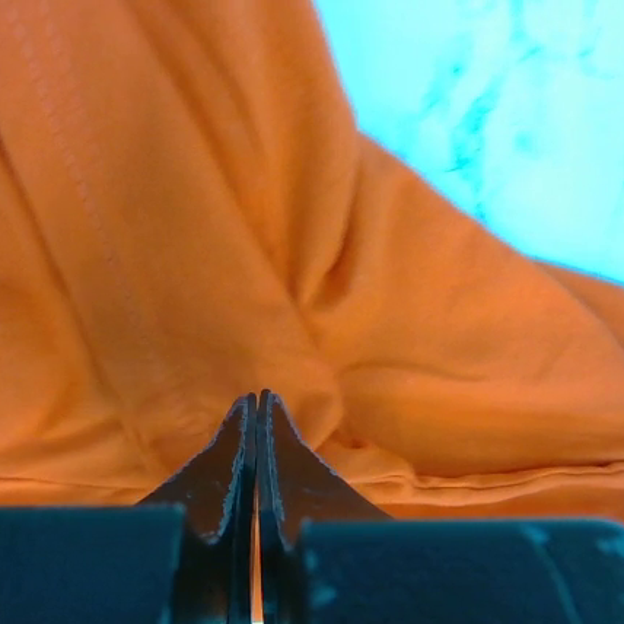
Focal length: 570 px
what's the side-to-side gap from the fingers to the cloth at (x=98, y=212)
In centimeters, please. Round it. Just about 4 cm to the left.
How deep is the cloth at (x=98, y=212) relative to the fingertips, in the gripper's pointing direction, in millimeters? Something like 34 mm.
